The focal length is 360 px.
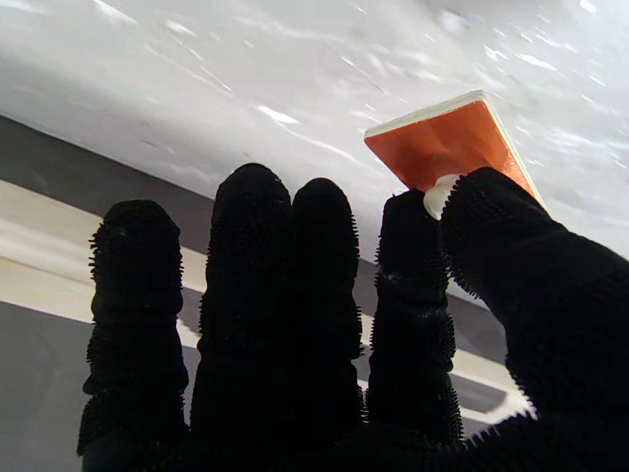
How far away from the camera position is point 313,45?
13.4cm

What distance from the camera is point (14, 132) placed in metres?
0.316

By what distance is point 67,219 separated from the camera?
1.092 feet

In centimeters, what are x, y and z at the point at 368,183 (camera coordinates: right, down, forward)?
(3.7, -3.5, 24.4)

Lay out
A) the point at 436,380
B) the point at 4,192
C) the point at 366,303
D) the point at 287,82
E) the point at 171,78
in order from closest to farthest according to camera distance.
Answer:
the point at 436,380 < the point at 287,82 < the point at 171,78 < the point at 4,192 < the point at 366,303

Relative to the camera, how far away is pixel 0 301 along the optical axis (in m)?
0.309

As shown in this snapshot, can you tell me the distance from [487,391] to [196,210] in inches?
21.69

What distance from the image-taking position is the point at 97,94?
0.737 ft

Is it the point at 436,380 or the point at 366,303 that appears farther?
the point at 366,303

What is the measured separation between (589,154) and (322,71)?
11.7cm

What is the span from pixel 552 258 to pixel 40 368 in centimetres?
41.2

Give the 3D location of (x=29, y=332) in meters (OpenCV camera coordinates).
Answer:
(-0.260, 0.087, 0.319)

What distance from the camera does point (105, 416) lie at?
0.279 ft

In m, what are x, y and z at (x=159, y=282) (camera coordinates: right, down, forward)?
(-0.042, 0.013, 0.096)

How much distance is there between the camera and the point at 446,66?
127 mm

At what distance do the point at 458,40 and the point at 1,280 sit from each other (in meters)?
0.390

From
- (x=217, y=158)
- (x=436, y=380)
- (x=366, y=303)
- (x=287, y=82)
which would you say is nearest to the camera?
(x=436, y=380)

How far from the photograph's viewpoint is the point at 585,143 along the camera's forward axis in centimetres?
14.6

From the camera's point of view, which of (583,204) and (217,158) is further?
(217,158)

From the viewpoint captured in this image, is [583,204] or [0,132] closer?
[583,204]

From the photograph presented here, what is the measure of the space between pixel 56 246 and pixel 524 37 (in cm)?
38.1

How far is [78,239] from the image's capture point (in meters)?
0.337

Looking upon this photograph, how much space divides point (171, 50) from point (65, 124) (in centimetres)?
19.2
